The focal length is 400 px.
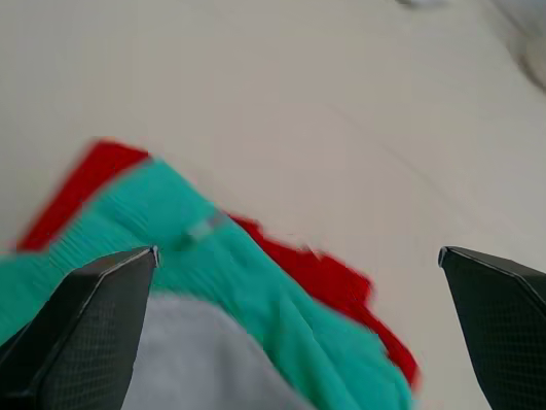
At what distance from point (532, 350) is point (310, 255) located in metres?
0.177

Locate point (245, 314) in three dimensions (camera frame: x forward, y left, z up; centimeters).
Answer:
(19.5, 1.3, -5.3)

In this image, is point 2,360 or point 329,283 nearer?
point 2,360

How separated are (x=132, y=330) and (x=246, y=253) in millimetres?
127

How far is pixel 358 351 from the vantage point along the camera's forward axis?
20.2 cm

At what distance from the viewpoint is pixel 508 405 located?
0.072 metres

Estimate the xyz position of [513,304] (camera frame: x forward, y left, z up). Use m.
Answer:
(0.072, -0.044, -0.018)

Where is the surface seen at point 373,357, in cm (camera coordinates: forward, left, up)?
(20.2, -5.1, -7.8)

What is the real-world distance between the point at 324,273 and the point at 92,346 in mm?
181

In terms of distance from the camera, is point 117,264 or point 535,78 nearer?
point 117,264

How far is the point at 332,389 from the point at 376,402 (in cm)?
2.4

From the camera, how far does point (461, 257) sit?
9.4 centimetres

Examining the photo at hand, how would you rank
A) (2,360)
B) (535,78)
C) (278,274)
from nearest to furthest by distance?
(2,360) < (278,274) < (535,78)

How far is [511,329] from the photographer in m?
0.071

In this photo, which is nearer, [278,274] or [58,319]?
[58,319]

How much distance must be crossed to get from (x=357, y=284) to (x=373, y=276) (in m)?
0.014

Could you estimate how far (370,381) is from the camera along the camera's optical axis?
0.192 meters

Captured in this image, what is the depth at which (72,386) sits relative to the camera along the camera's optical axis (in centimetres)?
6.0

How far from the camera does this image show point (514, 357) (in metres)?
0.070

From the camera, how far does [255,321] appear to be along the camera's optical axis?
0.638 ft

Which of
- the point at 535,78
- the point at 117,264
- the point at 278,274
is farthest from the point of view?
the point at 535,78

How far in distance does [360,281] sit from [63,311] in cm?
19.8

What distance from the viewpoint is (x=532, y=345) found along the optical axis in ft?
0.216
